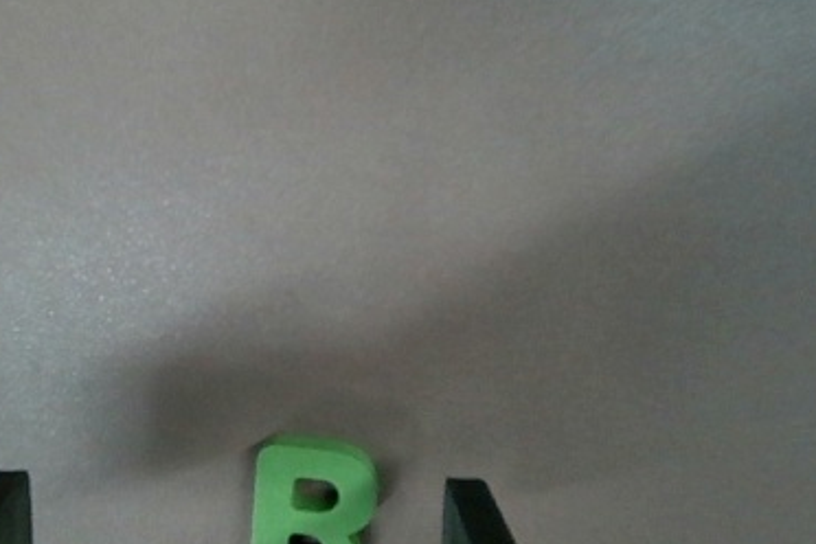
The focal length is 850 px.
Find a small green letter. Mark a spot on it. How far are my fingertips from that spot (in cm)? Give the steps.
Where the fingertips would meet: pixel (236, 530), depth ≈ 16.4 cm
Small green letter: pixel (314, 483), depth ≈ 18.2 cm
Forward = object depth − fingertip depth = 18.2 − 16.4 = 1.8 cm
Right of the fingertips ≈ 1.6 cm
Down from the fingertips ≈ -0.3 cm
Straight-line distance = √(forward² + right² + down²) = √(1.8² + 1.6² + (-0.3)²) = 2.4 cm
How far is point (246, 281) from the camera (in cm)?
18.2
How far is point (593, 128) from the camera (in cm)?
17.2
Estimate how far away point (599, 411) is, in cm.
17.5
